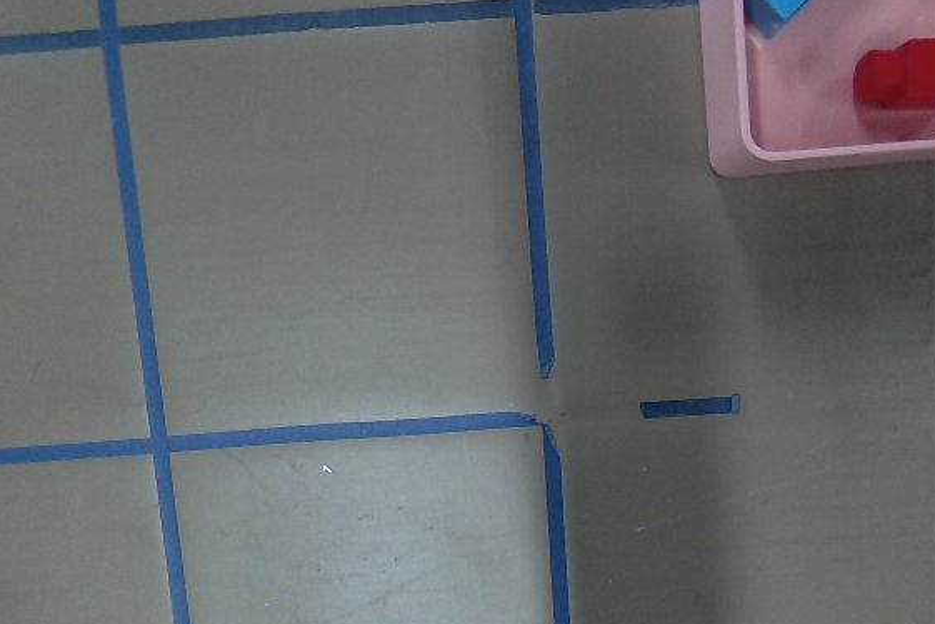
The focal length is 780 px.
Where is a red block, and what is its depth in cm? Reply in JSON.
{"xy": [925, 74], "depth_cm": 43.4}
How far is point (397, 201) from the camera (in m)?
0.465
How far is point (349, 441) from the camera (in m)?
0.486
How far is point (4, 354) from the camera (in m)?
0.475
